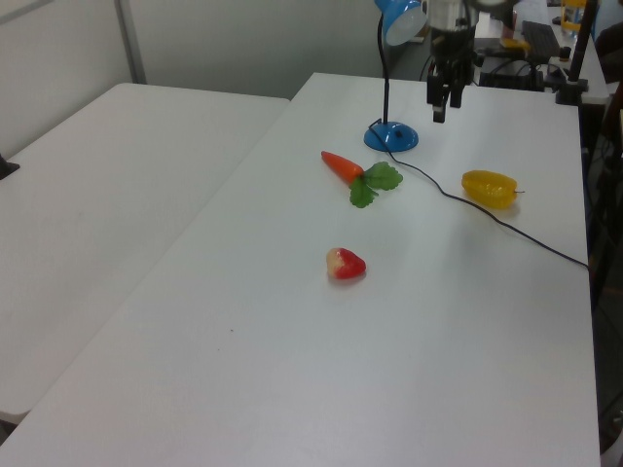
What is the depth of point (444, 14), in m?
0.991
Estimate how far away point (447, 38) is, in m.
1.020
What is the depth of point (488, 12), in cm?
89.7
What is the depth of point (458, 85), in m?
1.134
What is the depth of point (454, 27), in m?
0.998
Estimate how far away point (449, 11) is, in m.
0.984
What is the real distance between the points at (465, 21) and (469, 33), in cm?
3.7
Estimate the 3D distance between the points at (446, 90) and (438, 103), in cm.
3.2
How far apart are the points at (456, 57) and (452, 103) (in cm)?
13.7
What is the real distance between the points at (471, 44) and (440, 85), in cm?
8.9
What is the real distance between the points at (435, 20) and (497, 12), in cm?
14.3
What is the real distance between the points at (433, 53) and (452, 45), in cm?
4.0
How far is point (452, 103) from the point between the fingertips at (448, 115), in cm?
3.6
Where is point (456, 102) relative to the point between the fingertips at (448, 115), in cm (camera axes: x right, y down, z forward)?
1.9, -2.8, 1.5
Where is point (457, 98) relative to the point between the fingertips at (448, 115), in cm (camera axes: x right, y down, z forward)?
1.9, -3.4, 0.9
